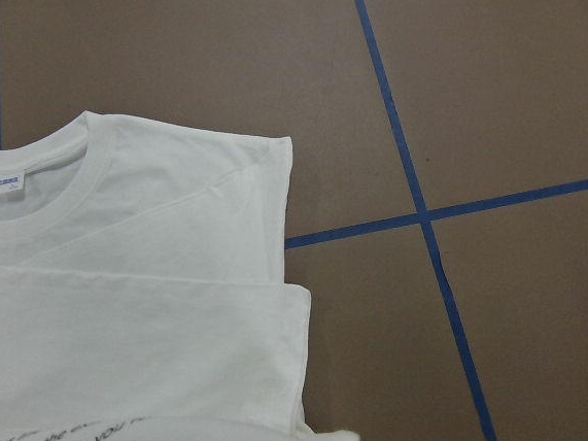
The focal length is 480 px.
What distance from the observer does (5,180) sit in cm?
45.1

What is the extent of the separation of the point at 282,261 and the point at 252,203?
6.4 cm

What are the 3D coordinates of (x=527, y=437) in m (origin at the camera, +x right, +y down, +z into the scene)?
(0.196, 0.182, 0.399)

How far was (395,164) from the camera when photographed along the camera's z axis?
0.474m

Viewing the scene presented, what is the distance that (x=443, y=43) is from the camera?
0.521 m

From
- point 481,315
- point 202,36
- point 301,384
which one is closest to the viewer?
point 301,384

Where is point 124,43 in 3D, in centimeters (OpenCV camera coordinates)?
(-18.3, -19.0, 51.0)

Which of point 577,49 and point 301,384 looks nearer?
point 301,384

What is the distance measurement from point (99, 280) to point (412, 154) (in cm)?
32.2

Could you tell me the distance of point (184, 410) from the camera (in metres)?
0.395

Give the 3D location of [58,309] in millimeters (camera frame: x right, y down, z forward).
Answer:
(-208, 79, 417)

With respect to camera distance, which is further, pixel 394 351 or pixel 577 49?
pixel 577 49

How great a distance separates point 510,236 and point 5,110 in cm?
51.6

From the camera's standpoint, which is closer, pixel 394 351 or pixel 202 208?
pixel 394 351

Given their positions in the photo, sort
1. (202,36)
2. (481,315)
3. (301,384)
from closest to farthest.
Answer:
(301,384) → (481,315) → (202,36)

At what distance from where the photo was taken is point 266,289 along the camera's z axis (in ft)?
1.399

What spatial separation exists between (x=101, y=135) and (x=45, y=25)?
0.511ft

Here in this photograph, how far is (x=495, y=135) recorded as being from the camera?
0.488m

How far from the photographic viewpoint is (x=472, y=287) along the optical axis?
1.436 feet

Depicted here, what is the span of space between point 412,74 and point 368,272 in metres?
0.221

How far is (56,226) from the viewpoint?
1.450ft

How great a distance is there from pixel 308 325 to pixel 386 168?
0.172 metres

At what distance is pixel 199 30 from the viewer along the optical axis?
51.8 cm
